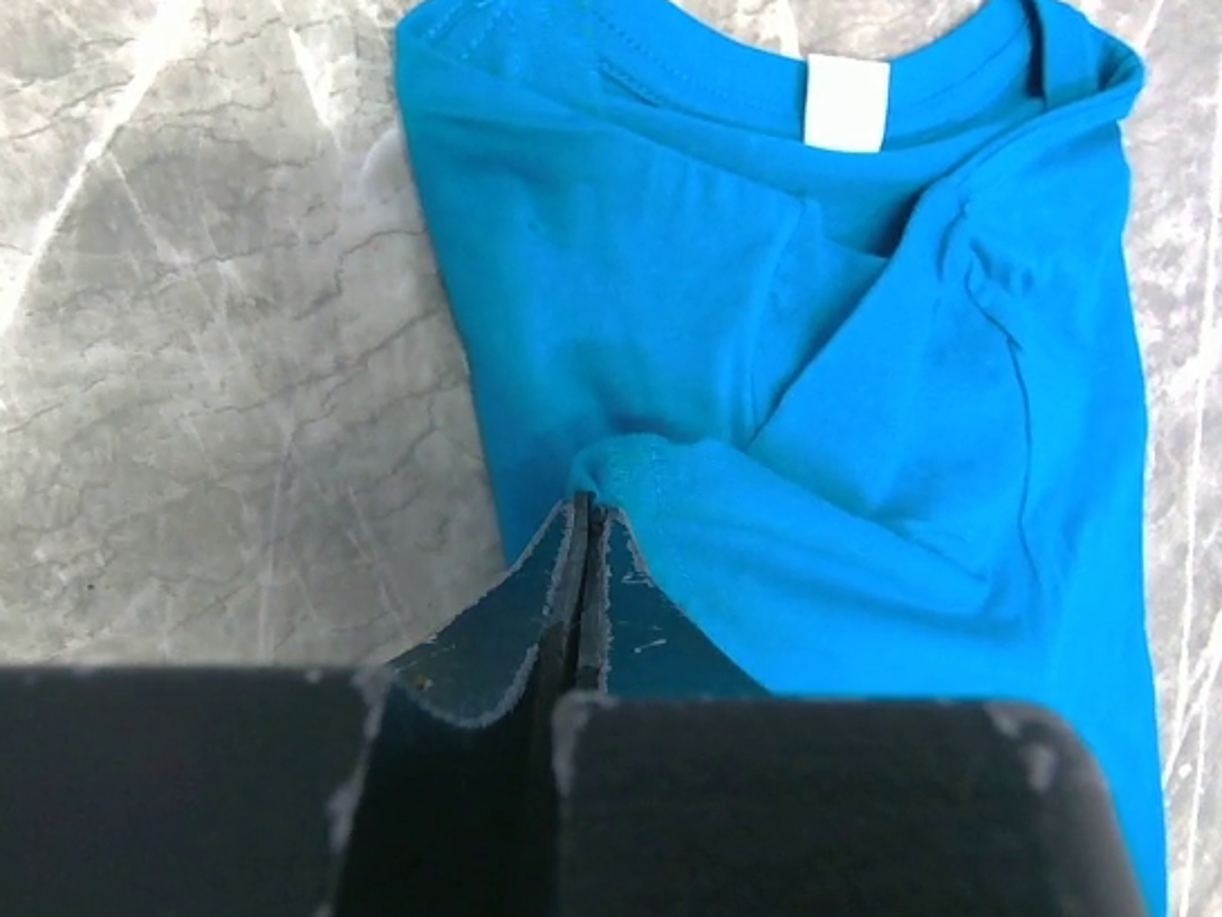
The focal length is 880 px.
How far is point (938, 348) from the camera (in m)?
0.233
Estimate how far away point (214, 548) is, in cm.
15.1
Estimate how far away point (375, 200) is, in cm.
16.2
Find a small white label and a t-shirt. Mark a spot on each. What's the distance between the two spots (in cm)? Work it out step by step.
Small white label: at (848, 90), depth ≈ 21.3 cm
T-shirt: at (844, 371), depth ≈ 21.5 cm
Difference in the image plane ≈ 6.8 cm
Depth difference = 21.5 − 21.3 = 0.2 cm
Straight-line distance = √(difference in the image plane² + depth difference²) = √(6.8² + 0.2²) = 6.8 cm
